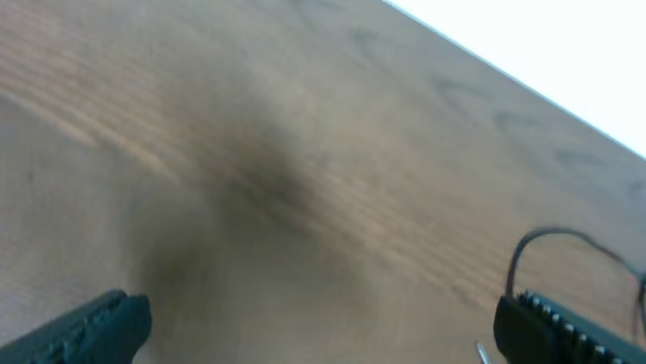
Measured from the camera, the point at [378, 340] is 28.8 centimetres away.
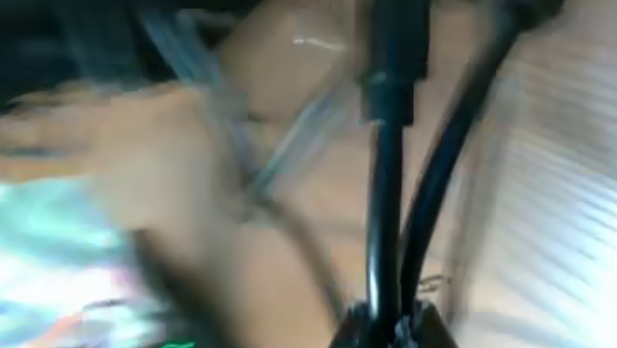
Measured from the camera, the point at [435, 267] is 23.8 centimetres away.
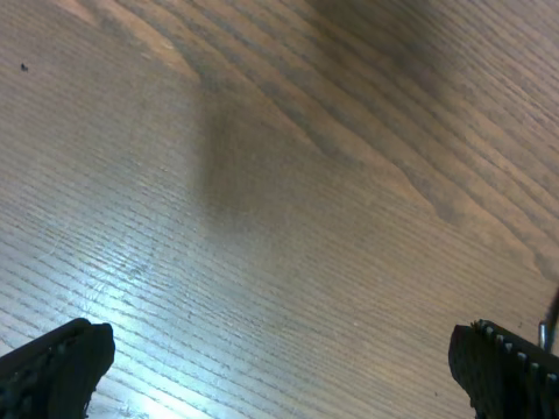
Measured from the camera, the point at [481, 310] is 24.5 centimetres away.
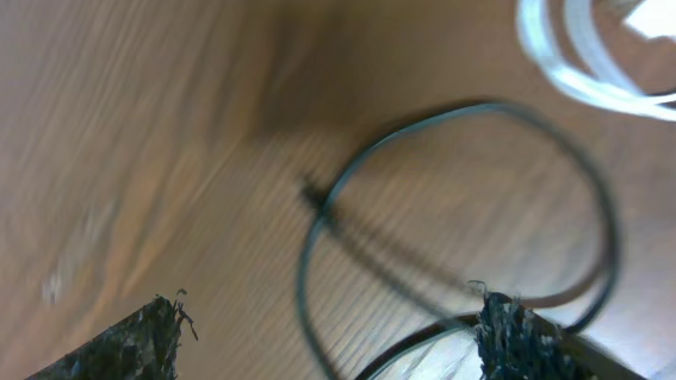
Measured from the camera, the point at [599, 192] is 17.4 centimetres away.
